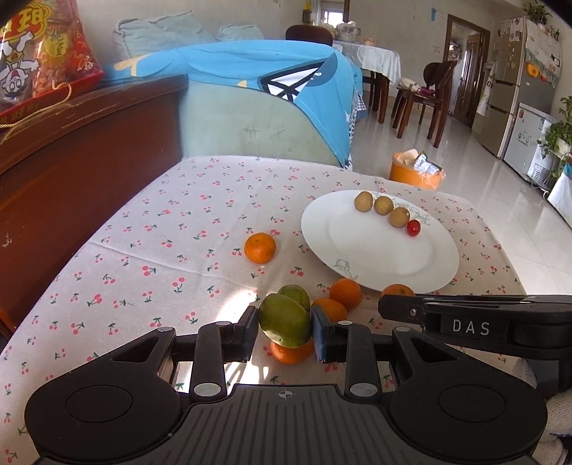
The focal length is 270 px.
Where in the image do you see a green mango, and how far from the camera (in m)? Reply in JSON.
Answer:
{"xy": [284, 324], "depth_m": 0.135}

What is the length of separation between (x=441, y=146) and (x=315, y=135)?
7.301 feet

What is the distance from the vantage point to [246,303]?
0.773ft

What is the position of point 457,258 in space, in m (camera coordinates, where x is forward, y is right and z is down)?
(0.280, 0.209, 0.012)

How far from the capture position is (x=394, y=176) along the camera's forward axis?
836 mm

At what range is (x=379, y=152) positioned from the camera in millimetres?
1624

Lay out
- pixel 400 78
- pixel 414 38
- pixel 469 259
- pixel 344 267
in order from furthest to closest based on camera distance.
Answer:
pixel 414 38 > pixel 400 78 > pixel 469 259 > pixel 344 267

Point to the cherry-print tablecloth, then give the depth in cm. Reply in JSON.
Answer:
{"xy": [161, 250], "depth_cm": 27.7}

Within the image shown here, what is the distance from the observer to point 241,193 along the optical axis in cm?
38.8

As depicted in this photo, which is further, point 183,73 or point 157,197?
point 183,73

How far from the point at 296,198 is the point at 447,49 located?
512.6 cm

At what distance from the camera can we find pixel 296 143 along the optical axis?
44.6 cm

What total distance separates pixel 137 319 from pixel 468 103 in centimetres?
542.6

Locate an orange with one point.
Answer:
[291, 352]

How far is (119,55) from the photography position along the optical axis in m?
0.45

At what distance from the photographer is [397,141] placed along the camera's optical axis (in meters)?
1.88

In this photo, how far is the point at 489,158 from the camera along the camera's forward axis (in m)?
2.14

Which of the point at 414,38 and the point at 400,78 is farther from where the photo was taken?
the point at 414,38

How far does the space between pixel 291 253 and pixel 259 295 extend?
0.07 metres

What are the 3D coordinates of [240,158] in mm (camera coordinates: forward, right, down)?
(471, -85, -164)
